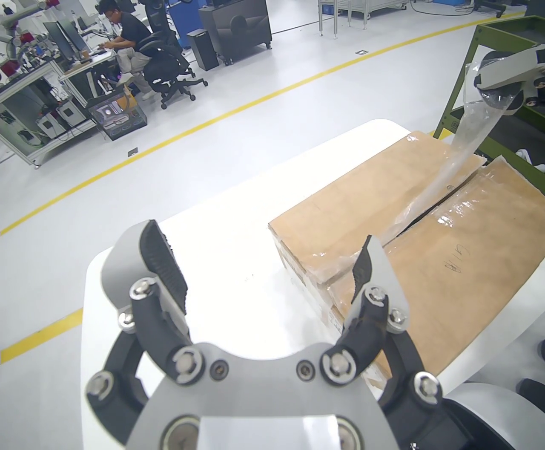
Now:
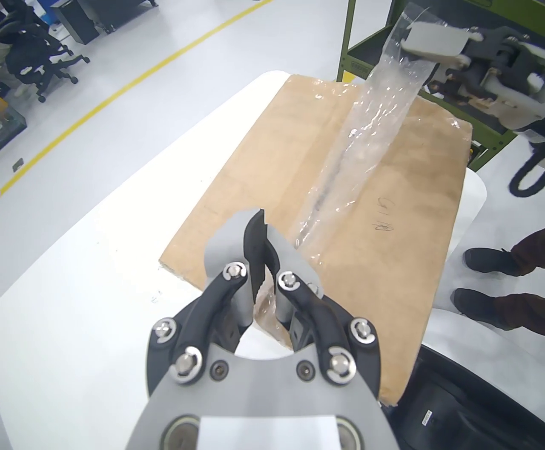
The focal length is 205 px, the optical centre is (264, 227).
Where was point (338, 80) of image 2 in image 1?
[435, 135]
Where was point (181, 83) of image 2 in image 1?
[278, 115]
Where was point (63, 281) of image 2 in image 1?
[175, 245]
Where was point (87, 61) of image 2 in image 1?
[206, 84]
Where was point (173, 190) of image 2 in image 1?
[279, 198]
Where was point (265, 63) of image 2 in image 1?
[358, 110]
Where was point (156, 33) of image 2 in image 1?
[266, 71]
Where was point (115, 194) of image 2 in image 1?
[231, 190]
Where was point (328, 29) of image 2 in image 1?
[427, 87]
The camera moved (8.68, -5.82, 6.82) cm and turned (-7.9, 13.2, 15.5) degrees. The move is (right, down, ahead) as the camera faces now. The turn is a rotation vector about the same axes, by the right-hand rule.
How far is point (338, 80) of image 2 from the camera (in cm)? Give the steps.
In image 1: (435, 135)
Lens distortion: too large to triangulate
Depth: about 86.6 cm
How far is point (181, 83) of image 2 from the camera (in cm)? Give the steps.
In image 1: (278, 115)
Lens distortion: too large to triangulate
Depth: about 164.4 cm
